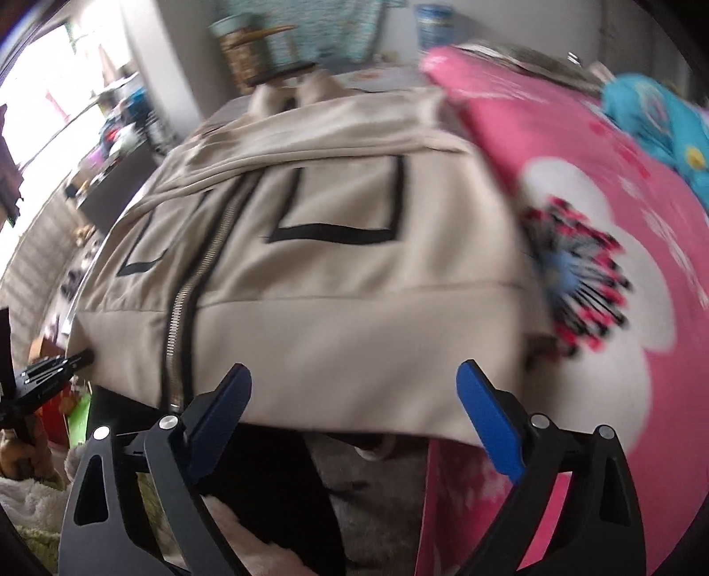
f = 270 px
Find the distance between the point at (343, 310) and the point at (414, 310). I need it in centimeters. Leave out the unit.
Answer: 4.7
Looking at this photo, would you say the point at (494, 131) is nearer to the camera than the point at (342, 230)? Answer yes or no.
Answer: No
Report the depth value at the point at (343, 310). I need it in centimeters. Leave out the unit.
Answer: 17.5
Estimate the distance that separates the point at (243, 321) and the point at (494, 131). I need it in centimeters. Leave out the unit.
Answer: 33.7
What's the range from the camera to the point at (294, 139) (centimeters)? Leave out the unit.
Answer: 30.8
